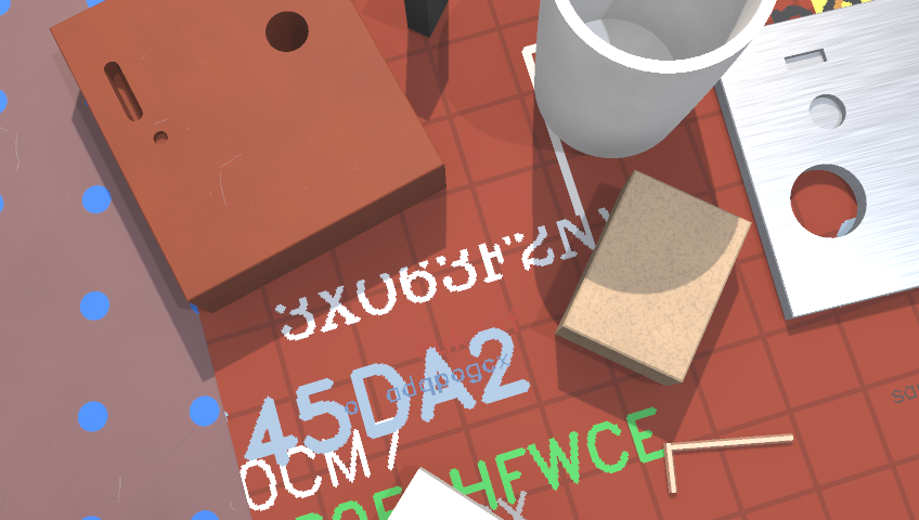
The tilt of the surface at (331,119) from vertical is 90 deg.
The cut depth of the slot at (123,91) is 0.4 inches.
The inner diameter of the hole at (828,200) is 1.2 inches.
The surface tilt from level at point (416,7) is 90 deg.
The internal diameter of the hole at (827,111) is 0.6 inches.
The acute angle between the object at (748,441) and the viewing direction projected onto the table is 87 deg.
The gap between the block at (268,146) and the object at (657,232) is 2.6 inches.
